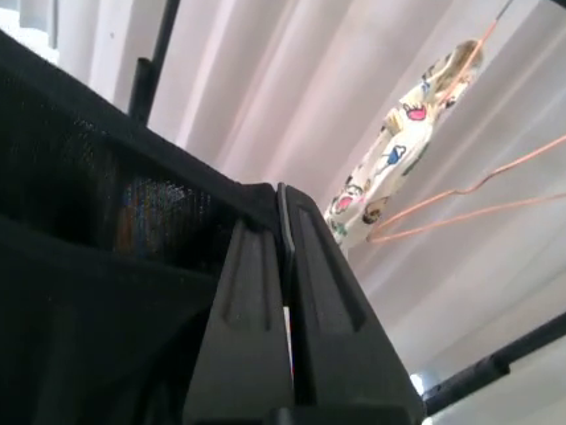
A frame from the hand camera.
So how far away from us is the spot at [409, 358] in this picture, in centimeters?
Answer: 121.5 centimetres
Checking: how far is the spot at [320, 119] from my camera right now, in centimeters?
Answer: 112.3 centimetres
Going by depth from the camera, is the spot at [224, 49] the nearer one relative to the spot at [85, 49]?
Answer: yep
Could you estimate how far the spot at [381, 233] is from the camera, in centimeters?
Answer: 111.8 centimetres
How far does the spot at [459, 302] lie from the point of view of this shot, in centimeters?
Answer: 108.5 centimetres
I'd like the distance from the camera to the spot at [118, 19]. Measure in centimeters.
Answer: 136.6 centimetres
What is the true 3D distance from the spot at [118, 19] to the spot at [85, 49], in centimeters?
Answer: 25.0 centimetres
